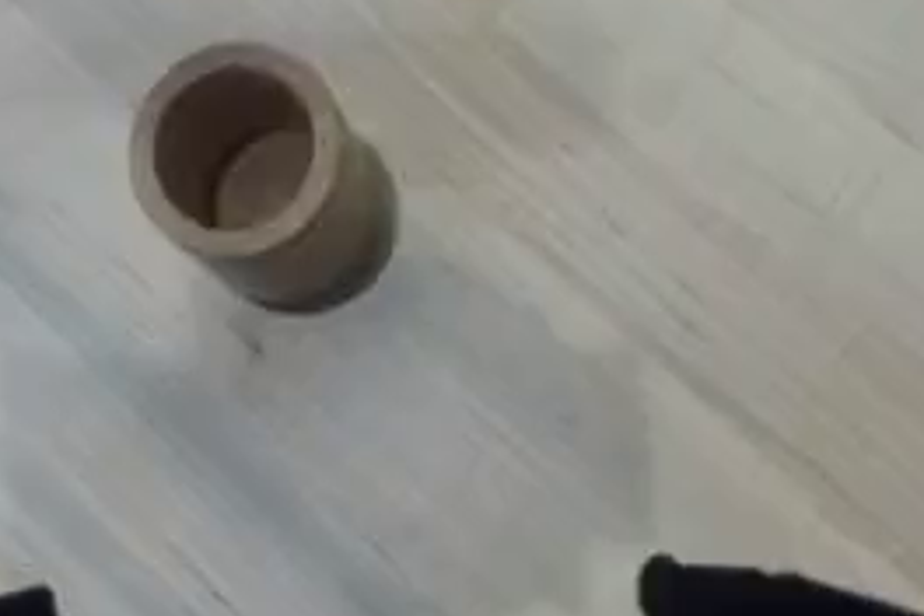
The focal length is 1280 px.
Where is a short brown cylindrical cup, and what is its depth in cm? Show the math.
Position in the image: (239, 120)
Endpoints: (164, 77), (369, 282)
Span in the image = sqrt((369 - 164)^2 + (282 - 77)^2) = 290 px
Actual span ≈ 8.4 cm
Depth = focal length * actual span / span in the image = 1280 * 8.4 / 290 = 37.1 cm
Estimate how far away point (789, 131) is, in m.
0.36
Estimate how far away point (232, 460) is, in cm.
38.6
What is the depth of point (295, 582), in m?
0.38
